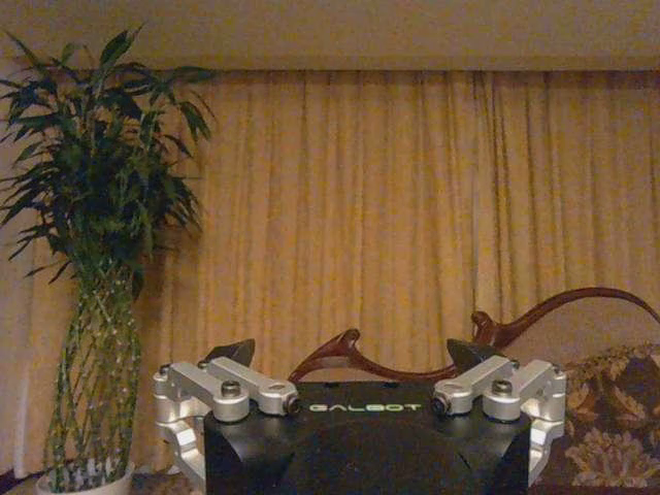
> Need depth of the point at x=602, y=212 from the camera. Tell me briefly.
About 229 cm.
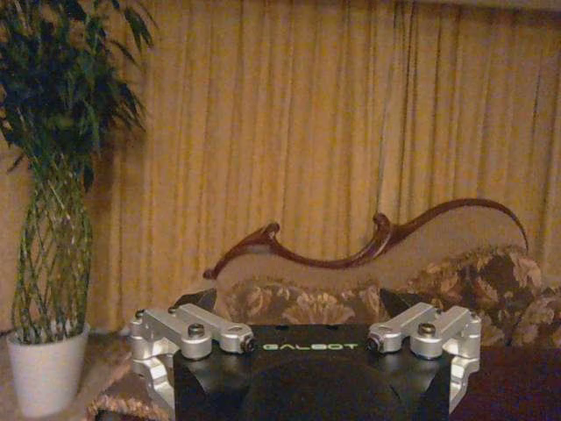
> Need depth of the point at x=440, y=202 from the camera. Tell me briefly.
About 228 cm.
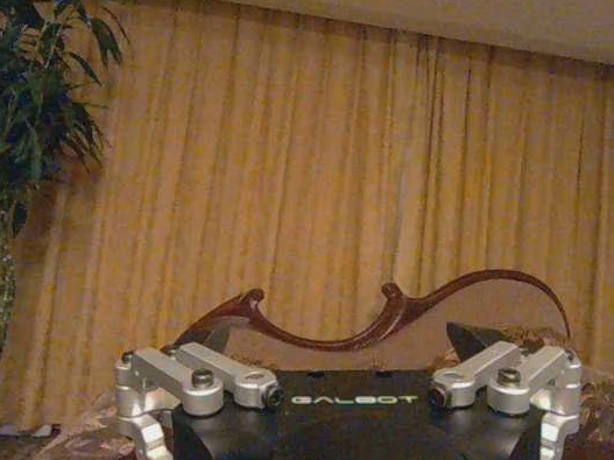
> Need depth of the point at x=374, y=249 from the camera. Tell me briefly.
About 241 cm.
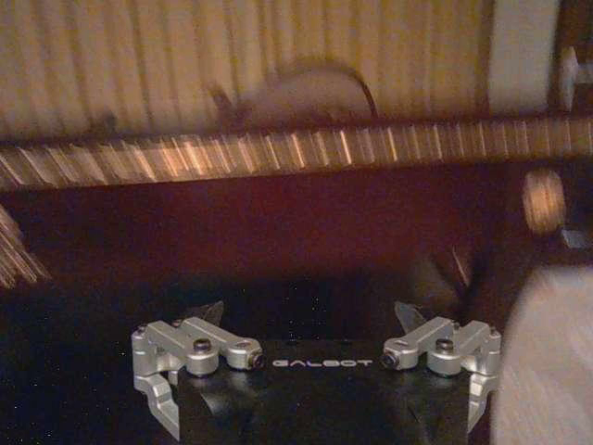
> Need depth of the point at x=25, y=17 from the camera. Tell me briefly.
About 178 cm.
